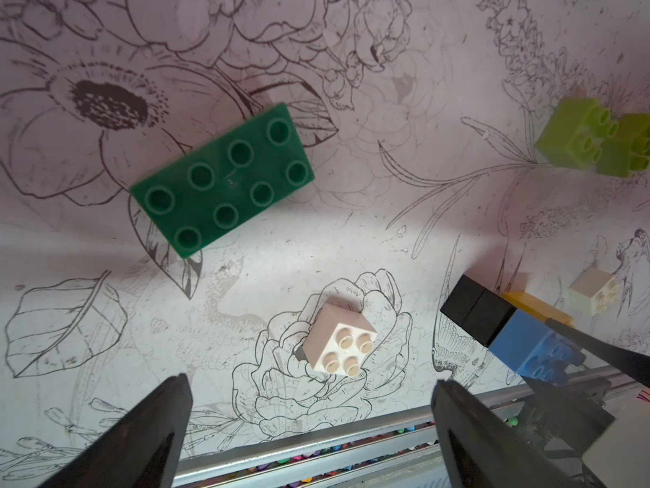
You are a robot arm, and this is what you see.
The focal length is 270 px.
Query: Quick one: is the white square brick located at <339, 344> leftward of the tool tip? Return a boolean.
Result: false
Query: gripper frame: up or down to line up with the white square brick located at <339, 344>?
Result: The gripper should go down.
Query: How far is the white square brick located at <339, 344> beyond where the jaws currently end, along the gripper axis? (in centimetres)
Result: 4.9 centimetres from the fingertips.
